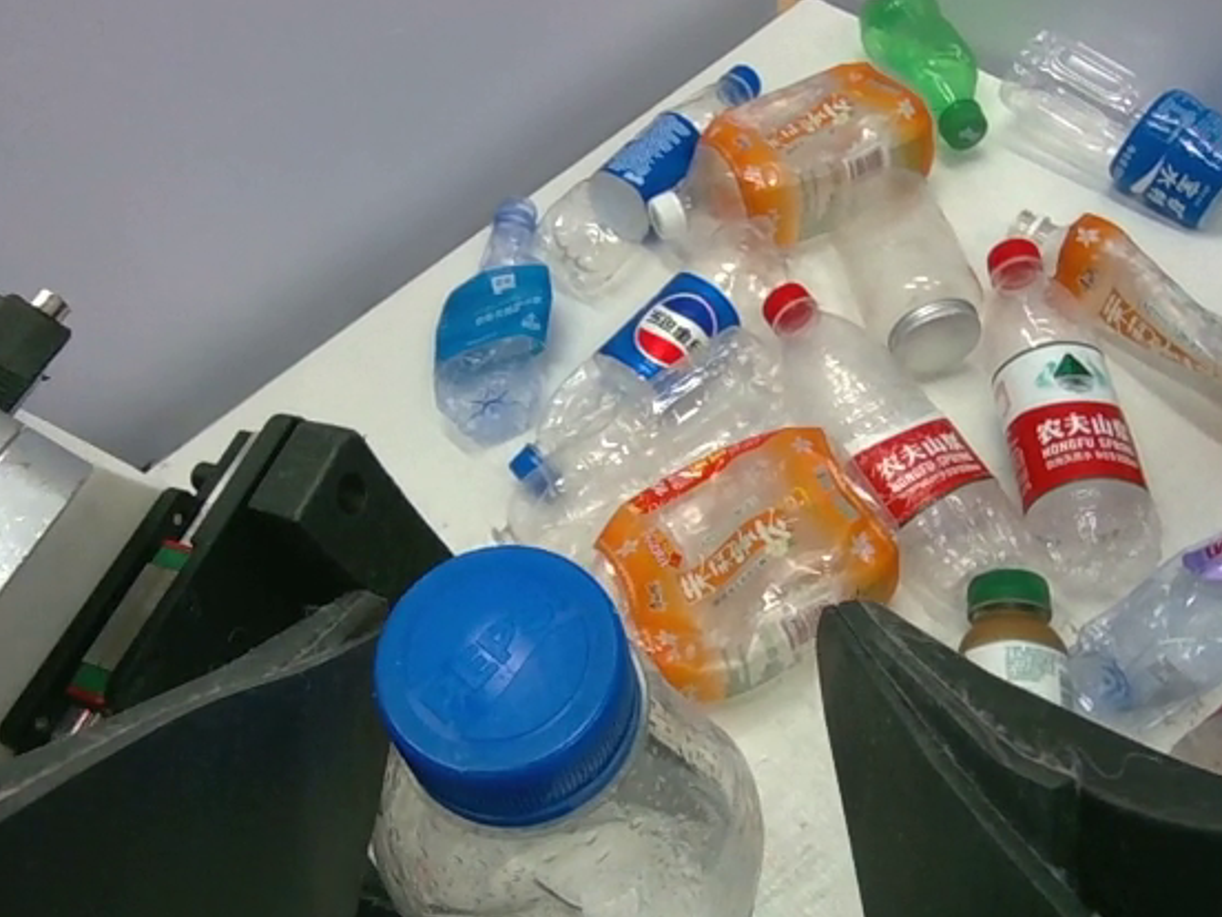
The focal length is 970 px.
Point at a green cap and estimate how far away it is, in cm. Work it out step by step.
Position in the image: (1003, 585)
Edge pixels: (965, 593), (1047, 590)
Apparent size = √((1047 - 965)² + (593 - 590)²) = 82 px
True size ≈ 3.9 cm
Depth = focal length · true size / apparent size = 970 · 3.9 / 82 = 46.1 cm
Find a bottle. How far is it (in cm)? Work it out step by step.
Position in the image: (1088, 506)
Edge pixels: (1005, 435), (1117, 399)
Apparent size = √((1117 - 1005)² + (435 - 399)²) = 118 px
True size ≈ 6.0 cm
Depth = focal length · true size / apparent size = 970 · 6.0 / 118 = 49.3 cm
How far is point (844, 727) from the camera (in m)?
0.133
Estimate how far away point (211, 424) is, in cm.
73.7
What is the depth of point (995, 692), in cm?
10.1
